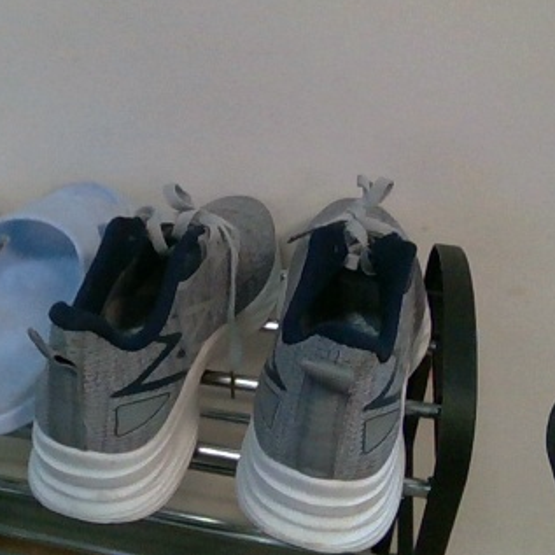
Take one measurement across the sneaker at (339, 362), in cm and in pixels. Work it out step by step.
Physical size ≈ 6.6 cm
Opposite edges: (273, 348), (406, 377)
Size in pixels = sqrt((406 - 273)^2 + (377 - 348)^2) = 136 px
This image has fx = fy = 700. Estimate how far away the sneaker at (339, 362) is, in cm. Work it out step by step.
Depth = focal length * physical size / size in pixels = 700 * 6.6 / 136 = 34.0 cm
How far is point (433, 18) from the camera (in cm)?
47.3
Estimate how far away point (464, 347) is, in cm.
37.3
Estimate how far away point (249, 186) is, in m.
0.562
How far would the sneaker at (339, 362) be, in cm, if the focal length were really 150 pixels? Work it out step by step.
Depth = focal length * physical size / size in pixels = 150 * 6.6 / 136 = 7.3 cm
